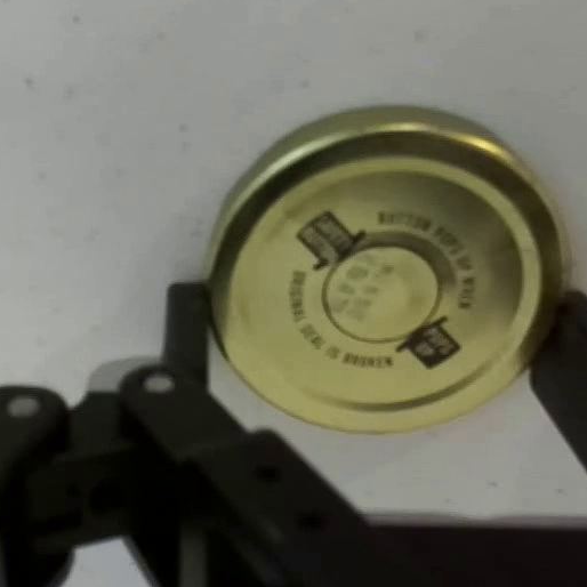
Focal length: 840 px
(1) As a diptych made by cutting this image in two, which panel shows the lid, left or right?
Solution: right
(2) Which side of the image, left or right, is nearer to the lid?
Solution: right
